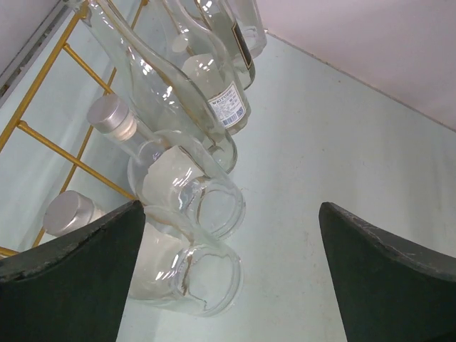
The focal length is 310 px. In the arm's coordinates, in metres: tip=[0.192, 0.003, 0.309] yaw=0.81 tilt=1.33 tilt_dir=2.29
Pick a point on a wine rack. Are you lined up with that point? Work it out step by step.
Wine rack: pixel (44, 139)
Going straight down, the gripper lands at: (170, 255)
Offset right in the picture ≈ -0.111 m
Offset up in the picture ≈ 0.075 m
Picture right, in the arm's axes = (cos(yaw), sin(yaw)) = (cos(0.81), sin(0.81)) = (0.689, 0.724)
Picture up, in the arm's axes = (-sin(yaw), cos(yaw)) = (-0.724, 0.689)
Move = offset right × picture right + offset up × picture up = -0.111 × (0.689, 0.724) + 0.075 × (-0.724, 0.689) = (-0.131, -0.029) m
Goal = tip + move = (0.192, 0.003) + (-0.131, -0.029) = (0.061, -0.026) m
Length of the move = √((-0.131)² + (-0.029)²) = 0.134 m
Lined up (within 0.02 m)? 0.134 ≥ 0.02, so no
